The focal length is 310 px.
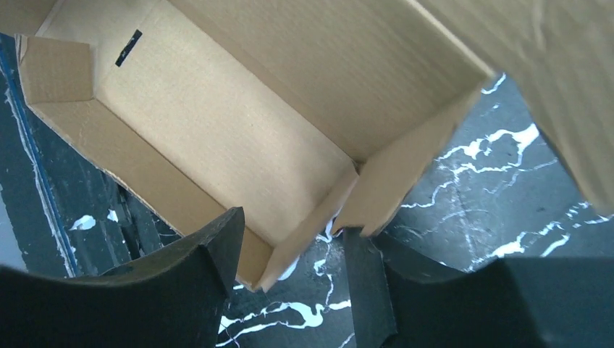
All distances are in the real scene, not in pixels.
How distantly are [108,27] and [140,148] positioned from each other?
9.3 cm

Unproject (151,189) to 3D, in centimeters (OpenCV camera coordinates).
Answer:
(-10.5, 0.8, 21.0)

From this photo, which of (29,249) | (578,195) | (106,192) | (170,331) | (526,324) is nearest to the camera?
(526,324)

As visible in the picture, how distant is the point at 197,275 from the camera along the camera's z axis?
8.4 centimetres

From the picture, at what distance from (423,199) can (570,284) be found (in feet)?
0.586

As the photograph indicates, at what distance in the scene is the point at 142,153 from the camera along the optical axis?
0.758ft

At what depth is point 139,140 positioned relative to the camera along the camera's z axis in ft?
0.785

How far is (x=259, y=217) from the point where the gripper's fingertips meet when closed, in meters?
0.086

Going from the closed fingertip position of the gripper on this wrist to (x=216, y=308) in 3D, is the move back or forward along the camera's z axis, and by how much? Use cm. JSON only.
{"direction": "back", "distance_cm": 4.7}

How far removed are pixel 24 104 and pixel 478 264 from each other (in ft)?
1.349

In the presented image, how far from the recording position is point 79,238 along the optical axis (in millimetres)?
285

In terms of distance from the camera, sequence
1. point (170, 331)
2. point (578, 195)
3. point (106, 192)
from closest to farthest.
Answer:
point (170, 331)
point (578, 195)
point (106, 192)

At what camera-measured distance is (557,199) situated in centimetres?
18.4

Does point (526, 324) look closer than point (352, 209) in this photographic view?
Yes

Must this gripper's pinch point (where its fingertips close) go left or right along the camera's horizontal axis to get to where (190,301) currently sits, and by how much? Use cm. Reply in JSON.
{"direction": "left", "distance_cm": 2.2}

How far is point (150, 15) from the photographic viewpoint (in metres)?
0.229

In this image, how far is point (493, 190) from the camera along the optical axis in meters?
0.193

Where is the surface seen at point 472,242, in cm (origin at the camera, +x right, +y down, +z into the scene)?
(10.4, 4.1, 19.7)

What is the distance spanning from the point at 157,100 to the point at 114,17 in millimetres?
67

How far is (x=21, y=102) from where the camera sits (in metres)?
0.297

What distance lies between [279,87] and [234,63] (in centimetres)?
4.0

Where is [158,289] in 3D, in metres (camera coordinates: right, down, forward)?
(-0.030, 0.022, 0.062)

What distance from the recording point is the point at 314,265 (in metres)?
0.225

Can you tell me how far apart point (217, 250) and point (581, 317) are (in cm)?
9.2

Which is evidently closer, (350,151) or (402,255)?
(402,255)

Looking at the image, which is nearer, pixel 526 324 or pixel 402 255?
pixel 526 324

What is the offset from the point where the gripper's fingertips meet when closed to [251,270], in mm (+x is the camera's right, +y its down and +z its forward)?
(-28, 42, 54)
